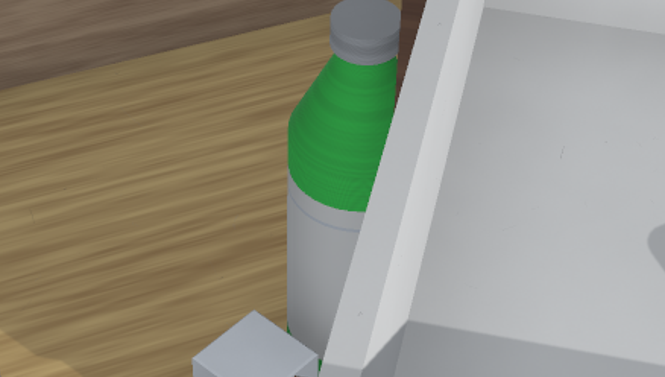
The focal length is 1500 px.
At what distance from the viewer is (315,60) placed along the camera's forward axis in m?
0.922

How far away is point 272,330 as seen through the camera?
27.85 inches

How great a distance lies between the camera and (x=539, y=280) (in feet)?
1.310

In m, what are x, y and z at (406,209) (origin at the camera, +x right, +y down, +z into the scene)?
(0.016, 0.004, 0.329)

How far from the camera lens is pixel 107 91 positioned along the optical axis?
0.895 metres

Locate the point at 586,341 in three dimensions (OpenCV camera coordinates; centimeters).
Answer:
(6.5, 3.9, 38.4)

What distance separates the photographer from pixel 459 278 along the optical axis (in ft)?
1.309

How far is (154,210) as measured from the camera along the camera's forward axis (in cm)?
82.3

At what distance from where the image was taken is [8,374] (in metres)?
0.737

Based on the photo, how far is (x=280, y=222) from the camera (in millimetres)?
819

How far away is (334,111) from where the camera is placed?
63.6 cm
